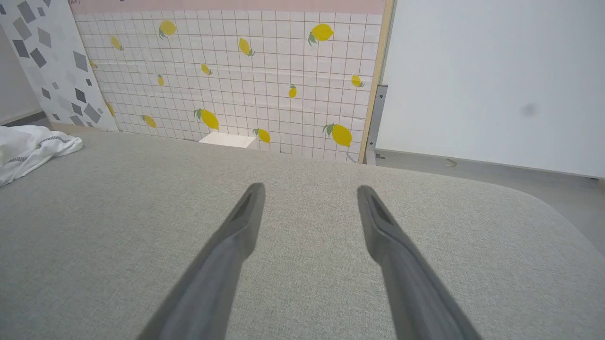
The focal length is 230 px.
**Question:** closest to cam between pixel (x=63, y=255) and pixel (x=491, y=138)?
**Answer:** pixel (x=63, y=255)

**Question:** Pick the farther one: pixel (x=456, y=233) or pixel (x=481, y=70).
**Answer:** pixel (x=481, y=70)

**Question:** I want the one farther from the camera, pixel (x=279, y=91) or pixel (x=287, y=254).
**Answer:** pixel (x=279, y=91)

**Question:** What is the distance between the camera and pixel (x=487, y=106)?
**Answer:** 918 millimeters

